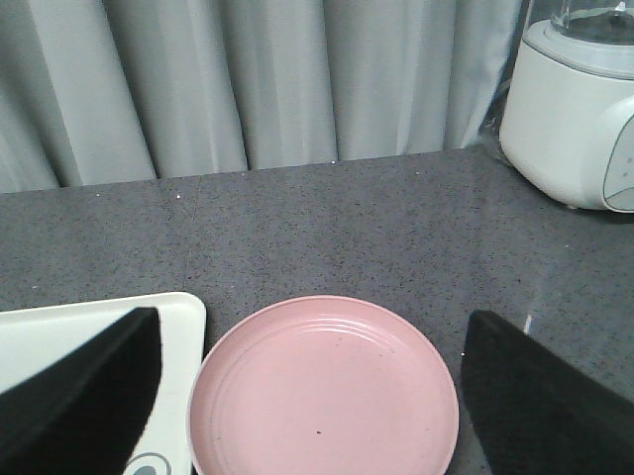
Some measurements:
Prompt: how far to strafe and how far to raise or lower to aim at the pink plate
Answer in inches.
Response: right: 0.3 inches and down: 7.7 inches

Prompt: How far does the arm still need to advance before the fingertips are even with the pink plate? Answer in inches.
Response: 8.8 inches

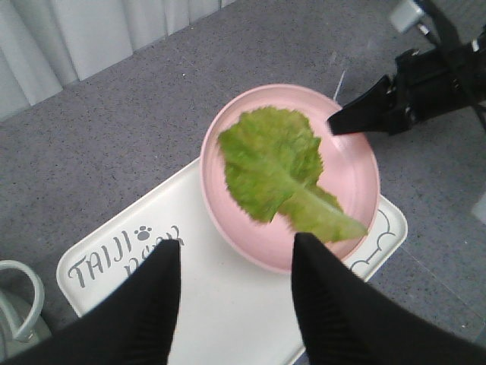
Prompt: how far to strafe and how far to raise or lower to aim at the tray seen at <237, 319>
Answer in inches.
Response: right: 0.3 inches and down: 9.6 inches

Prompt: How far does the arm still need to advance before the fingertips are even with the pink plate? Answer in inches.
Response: 11.7 inches

